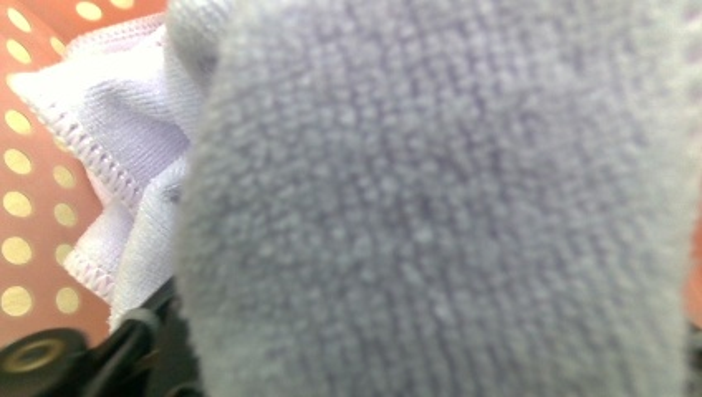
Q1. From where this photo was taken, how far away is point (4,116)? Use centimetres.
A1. 12.0 centimetres

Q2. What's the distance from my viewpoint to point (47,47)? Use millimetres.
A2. 143 millimetres

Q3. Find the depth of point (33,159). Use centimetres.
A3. 12.4 centimetres

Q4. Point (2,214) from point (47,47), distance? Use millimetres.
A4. 74 millimetres

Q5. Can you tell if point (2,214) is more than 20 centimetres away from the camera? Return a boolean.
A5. False

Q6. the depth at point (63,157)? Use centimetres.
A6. 13.5 centimetres

